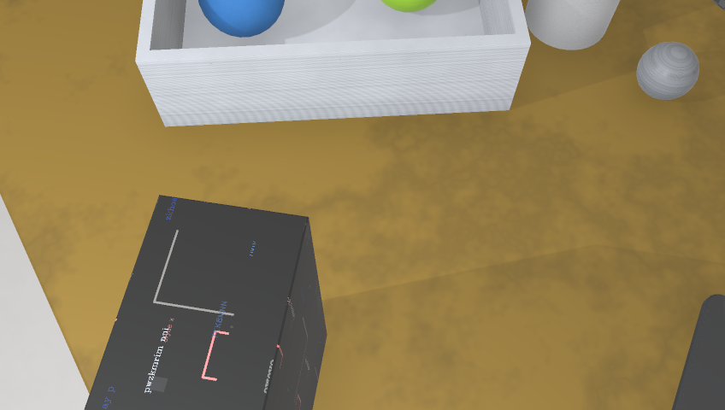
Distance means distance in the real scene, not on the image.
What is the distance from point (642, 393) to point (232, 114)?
334 millimetres

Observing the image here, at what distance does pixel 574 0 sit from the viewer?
1.618ft

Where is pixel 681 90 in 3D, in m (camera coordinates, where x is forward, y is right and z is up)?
(0.489, 0.233, 0.083)

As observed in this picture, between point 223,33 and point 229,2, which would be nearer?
point 229,2

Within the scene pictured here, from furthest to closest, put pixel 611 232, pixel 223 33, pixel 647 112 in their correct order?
pixel 223 33 → pixel 647 112 → pixel 611 232

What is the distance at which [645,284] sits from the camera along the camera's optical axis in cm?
44.4

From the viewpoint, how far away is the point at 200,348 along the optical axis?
0.253 metres

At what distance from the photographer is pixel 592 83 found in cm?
52.2

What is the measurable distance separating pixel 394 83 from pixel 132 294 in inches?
10.51

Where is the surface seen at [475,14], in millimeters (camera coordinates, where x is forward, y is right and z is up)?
(551, 93, 156)

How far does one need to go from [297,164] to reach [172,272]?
0.229m

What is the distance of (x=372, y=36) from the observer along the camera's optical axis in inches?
21.29

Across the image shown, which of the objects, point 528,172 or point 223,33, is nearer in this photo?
point 528,172

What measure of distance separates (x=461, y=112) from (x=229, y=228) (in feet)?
0.911

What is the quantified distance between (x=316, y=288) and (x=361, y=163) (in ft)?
0.542

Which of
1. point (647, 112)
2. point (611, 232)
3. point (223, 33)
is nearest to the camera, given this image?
point (611, 232)

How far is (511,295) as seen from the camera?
0.441 metres

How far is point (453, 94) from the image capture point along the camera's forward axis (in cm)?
48.8

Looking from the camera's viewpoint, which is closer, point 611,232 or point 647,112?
point 611,232

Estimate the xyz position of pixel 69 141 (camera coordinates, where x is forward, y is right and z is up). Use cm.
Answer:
(49.7, -21.7, 4.7)

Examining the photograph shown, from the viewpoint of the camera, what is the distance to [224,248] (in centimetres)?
27.3

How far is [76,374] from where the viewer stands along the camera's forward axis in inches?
47.90

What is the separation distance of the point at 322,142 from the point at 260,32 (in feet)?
0.341
